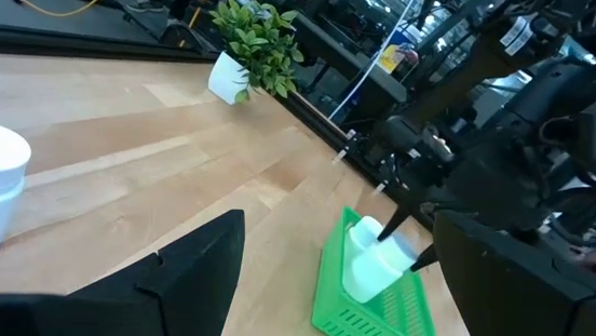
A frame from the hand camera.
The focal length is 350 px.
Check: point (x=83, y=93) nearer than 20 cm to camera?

No

